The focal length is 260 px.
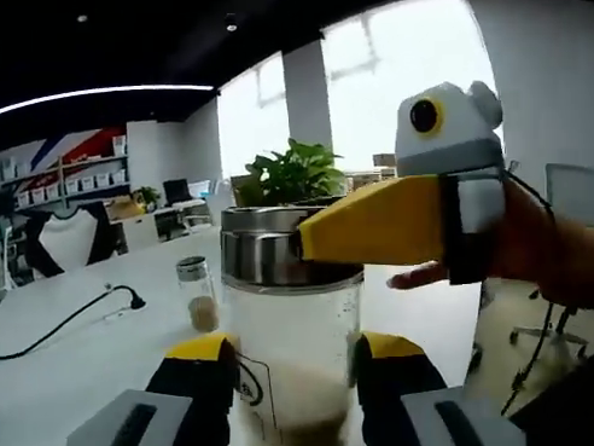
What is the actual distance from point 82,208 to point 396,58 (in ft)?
9.014

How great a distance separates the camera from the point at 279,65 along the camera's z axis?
2973 mm

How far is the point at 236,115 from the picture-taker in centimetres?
381.0

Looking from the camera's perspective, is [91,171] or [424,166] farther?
[91,171]

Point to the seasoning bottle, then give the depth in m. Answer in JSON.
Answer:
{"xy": [295, 347], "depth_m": 0.077}

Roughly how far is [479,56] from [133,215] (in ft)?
12.816

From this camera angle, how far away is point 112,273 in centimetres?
69.6

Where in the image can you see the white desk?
(83, 359)

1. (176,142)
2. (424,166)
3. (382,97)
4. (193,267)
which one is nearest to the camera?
(424,166)

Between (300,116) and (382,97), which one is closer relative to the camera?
(382,97)

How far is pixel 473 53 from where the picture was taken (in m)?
1.437

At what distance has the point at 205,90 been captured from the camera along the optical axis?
12.799 ft

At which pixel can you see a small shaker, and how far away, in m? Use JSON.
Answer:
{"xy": [198, 294], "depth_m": 0.381}

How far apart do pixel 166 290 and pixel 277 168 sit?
1.920ft

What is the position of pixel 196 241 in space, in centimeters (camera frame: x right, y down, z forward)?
(-44.7, 8.0, 106.3)

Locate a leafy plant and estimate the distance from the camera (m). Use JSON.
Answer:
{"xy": [289, 175], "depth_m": 0.910}

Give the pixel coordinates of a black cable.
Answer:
(58, 326)

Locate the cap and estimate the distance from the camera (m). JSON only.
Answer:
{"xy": [279, 248], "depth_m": 0.073}

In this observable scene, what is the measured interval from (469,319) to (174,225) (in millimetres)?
3852

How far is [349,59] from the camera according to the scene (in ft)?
7.605

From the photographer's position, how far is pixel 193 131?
15.572 feet

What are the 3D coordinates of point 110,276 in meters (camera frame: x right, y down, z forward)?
(-0.631, 0.179, 0.676)

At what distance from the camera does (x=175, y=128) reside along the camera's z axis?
483.2cm
